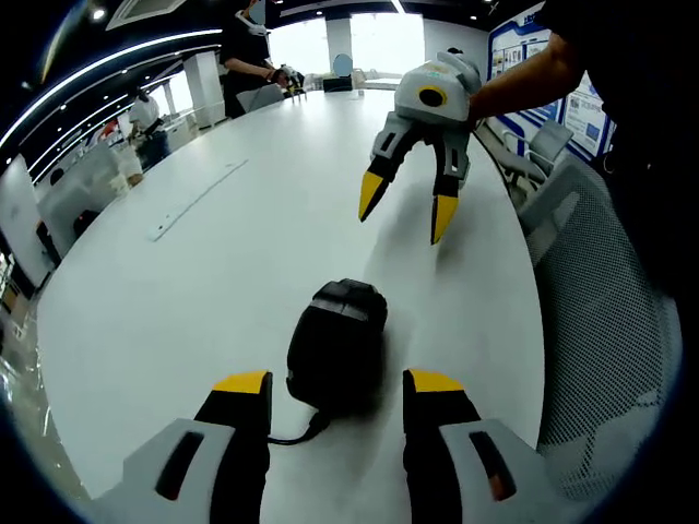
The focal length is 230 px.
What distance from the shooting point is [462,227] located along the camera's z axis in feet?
0.95

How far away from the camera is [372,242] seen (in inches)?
10.84

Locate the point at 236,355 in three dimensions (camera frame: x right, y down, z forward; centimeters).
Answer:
(-10.2, 8.2, 18.8)

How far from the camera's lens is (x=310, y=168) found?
16.54 inches

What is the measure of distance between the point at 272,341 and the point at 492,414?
21.3 cm

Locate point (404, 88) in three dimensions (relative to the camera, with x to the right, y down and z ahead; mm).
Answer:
(56, -166, 163)

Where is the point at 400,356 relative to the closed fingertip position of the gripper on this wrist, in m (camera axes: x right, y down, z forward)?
(0.044, 0.019, 0.071)

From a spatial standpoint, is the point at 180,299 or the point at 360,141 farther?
the point at 360,141

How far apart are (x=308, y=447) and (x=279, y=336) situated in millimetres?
104

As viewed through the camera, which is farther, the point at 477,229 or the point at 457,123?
the point at 477,229

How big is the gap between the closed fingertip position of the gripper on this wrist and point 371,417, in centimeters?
7.2

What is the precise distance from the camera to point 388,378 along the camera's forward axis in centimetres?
17.4

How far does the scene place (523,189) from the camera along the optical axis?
176.8 centimetres

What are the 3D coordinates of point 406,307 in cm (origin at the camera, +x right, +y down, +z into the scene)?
(6.0, 3.9, 21.7)

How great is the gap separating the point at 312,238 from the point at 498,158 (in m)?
1.77

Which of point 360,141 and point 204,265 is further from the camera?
point 360,141

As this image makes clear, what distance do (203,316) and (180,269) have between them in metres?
0.10

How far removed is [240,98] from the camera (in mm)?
1031

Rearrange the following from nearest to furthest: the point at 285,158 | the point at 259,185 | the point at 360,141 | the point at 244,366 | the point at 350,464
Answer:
the point at 350,464 → the point at 244,366 → the point at 259,185 → the point at 285,158 → the point at 360,141

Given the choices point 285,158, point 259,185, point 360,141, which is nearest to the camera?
point 259,185

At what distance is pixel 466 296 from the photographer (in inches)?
8.67

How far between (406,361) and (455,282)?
10.7 centimetres

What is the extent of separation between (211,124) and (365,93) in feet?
15.62

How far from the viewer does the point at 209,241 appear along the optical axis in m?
0.29

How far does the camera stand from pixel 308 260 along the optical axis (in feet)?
0.86

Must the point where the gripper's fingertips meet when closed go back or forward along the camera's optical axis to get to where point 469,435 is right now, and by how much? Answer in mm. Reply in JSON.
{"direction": "back", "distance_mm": 63}

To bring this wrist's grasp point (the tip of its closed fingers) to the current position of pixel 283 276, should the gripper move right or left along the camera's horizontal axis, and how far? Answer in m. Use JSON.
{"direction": "left", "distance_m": 0.071}
